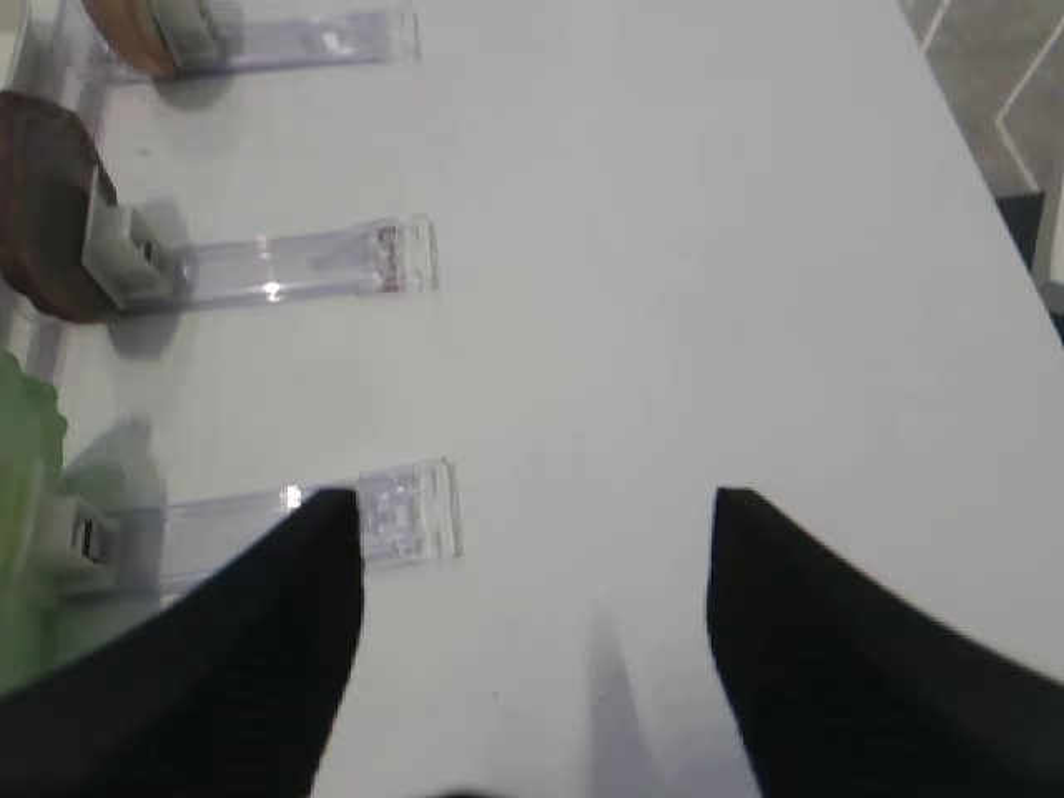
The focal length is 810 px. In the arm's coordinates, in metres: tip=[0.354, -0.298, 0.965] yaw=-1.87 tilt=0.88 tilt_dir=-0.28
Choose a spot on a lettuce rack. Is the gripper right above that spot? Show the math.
Lettuce rack: pixel (250, 519)
Where the gripper would land: (546, 703)
Gap right in the image ≈ -0.116 m
Gap up in the image ≈ 0.068 m
Image right, in the arm's axes = (cos(yaw), sin(yaw)) = (cos(-1.87), sin(-1.87)) = (-0.295, -0.956)
Image up, in the arm's axes = (-sin(yaw), cos(yaw)) = (0.956, -0.295)
Move = gap right × image right + gap up × image up = -0.116 × (-0.295, -0.956) + 0.068 × (0.956, -0.295) = (0.099, 0.091) m
Goal = tip + move = (0.354, -0.298) + (0.099, 0.091) = (0.453, -0.207) m
Length of the move = √(0.099² + 0.091²) = 0.134 m
Lined up (within 0.02 m)? 0.134 ≥ 0.02, so no
